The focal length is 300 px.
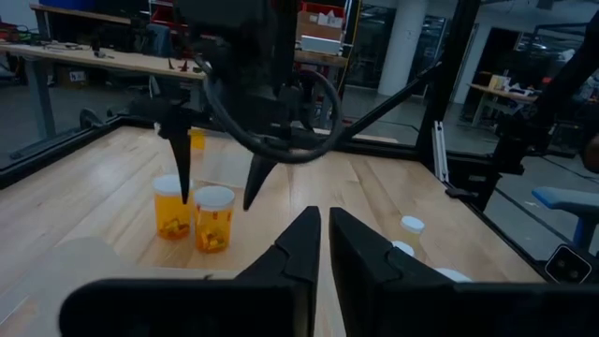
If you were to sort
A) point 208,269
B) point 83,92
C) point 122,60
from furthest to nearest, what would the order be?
point 83,92
point 122,60
point 208,269

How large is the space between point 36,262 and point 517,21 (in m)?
5.800

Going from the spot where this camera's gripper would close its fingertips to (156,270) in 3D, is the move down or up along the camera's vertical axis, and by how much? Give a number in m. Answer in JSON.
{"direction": "down", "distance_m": 0.084}

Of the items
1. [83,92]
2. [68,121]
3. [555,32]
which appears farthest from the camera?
[555,32]

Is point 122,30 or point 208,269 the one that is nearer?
point 208,269

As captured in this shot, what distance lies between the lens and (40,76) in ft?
8.196

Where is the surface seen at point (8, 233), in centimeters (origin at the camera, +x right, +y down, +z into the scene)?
(-32.4, 6.8, 33.2)

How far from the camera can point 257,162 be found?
319 mm

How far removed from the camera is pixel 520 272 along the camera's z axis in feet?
1.351

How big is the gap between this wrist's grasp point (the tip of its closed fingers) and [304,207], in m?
0.381

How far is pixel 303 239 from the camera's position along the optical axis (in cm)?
7.8

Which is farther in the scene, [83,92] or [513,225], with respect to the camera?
[83,92]

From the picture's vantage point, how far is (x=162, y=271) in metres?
0.315

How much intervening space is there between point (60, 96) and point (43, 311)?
440.9 cm

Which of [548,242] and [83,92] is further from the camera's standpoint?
[83,92]

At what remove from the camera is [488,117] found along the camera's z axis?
4460mm

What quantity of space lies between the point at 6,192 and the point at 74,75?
15.278 ft

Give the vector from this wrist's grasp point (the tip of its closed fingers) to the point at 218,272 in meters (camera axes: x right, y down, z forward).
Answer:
(-0.101, 0.090, 0.218)

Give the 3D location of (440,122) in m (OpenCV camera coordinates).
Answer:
(0.341, -0.123, 0.744)

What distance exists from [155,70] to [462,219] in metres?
2.170

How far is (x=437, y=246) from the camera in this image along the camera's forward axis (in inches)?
17.29

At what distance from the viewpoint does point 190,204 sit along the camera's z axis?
0.372 m

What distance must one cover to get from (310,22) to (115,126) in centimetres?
214.0

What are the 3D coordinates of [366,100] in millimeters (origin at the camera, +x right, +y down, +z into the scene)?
(949, -1049, 4459)

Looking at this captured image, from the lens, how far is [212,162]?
1.690 ft

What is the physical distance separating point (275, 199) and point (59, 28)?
4882mm

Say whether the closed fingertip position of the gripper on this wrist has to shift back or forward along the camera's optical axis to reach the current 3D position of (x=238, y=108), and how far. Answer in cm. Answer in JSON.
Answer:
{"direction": "forward", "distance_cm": 13.6}
